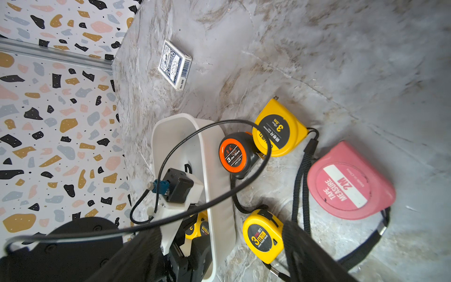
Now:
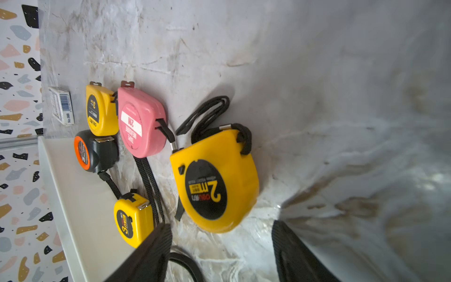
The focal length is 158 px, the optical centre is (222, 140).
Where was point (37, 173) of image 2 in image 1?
[100, 97]
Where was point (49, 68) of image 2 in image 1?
[163, 13]
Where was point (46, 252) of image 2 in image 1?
[99, 172]
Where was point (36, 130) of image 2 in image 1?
[106, 55]
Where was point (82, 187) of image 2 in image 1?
[215, 180]
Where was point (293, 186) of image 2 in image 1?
out of view
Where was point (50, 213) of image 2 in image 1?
[106, 139]
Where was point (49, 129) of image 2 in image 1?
[127, 65]
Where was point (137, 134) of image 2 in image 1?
[348, 199]
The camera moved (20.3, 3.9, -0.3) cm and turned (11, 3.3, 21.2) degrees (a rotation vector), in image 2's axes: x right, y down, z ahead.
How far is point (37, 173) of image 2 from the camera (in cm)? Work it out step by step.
In image 1: (100, 97)
Lens distortion: small
Corrected for the turn = (100, 97) rotated by (-11, -3.3, -21.2) degrees = (84, 176)
Parallax in x = 84 - 37 = 47 px
Pixels from centre = 84 - 222 = -138 px
Depth = (focal length * move right - pixels from centre * move ahead) / parallax = (158 * 20.3 - (-138) * (-0.3)) / 47 = (3207.4 - 41.4) / 47 = 3166 / 47 = 67.4 cm
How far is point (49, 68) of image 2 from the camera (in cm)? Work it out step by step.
In image 1: (163, 13)
Lens distortion: small, but non-square pixels can throw off triangulation
Depth by eye ~ 40.4 cm
